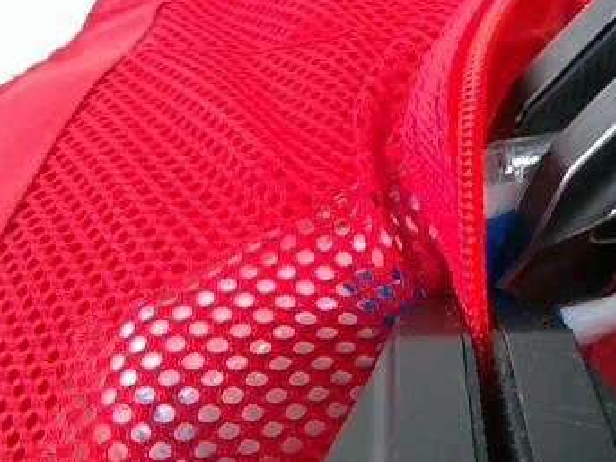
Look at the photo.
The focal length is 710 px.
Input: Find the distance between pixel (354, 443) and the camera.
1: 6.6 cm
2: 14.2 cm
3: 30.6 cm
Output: 1
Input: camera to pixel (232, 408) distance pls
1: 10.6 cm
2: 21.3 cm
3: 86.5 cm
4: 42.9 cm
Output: 1
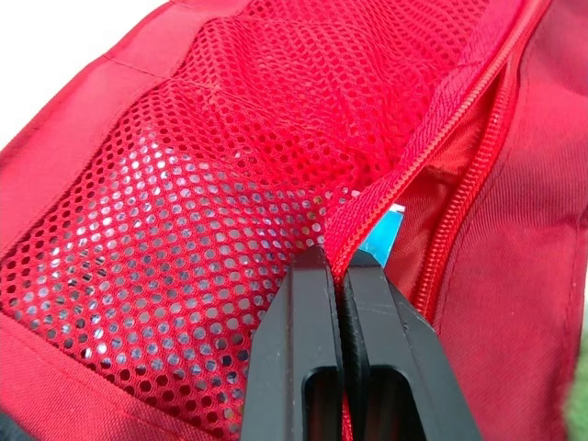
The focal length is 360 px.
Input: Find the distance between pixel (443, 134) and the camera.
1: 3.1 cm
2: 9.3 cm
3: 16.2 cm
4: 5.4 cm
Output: 2
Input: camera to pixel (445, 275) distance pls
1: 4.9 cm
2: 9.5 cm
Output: 2
